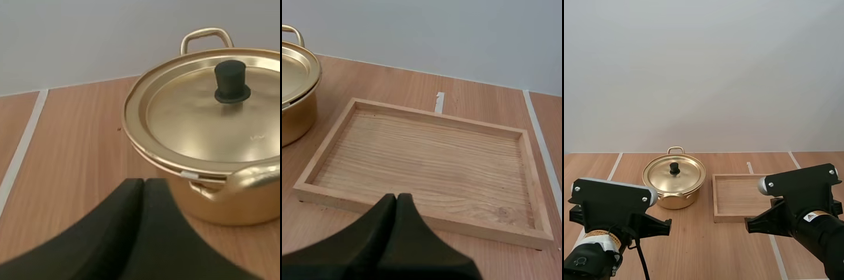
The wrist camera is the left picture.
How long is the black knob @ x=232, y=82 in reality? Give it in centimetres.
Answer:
3.2 centimetres.
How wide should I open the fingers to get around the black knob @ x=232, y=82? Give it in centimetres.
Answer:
2.1 centimetres.
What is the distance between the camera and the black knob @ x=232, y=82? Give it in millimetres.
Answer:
257 millimetres.
